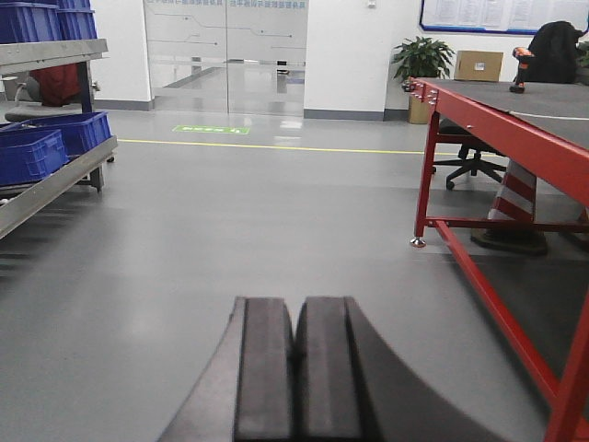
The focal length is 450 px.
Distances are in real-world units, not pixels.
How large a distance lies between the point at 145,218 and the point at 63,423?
4.562ft

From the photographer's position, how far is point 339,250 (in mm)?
2236

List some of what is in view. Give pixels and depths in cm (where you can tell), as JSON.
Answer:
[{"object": "scanner gun", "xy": [522, 69], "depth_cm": 204.6}, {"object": "red-framed desk", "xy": [515, 129], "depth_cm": 134.0}, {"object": "potted plant", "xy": [422, 57]}, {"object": "black office chair", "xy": [471, 152]}, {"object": "brown cardboard box", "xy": [479, 64], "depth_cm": 242.5}]

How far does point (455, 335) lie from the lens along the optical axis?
5.374 feet

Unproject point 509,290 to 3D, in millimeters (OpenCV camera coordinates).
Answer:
(902, 355, 1932)

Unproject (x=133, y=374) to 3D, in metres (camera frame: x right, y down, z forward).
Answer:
(-0.496, 0.515, 1.402)

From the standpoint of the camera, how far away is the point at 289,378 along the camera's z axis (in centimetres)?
8.9

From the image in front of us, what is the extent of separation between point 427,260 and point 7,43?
1986 mm

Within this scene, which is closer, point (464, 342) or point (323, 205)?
point (464, 342)

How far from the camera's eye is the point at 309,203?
111.00 inches

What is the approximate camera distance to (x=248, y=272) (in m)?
1.997

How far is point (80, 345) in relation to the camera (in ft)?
4.960

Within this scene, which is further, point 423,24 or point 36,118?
point 423,24

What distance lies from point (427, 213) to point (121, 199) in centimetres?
184.6

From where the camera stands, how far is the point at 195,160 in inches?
142.02

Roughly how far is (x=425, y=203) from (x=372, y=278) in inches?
20.50

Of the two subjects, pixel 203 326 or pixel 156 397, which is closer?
pixel 156 397

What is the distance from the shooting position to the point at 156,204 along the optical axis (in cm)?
269.1
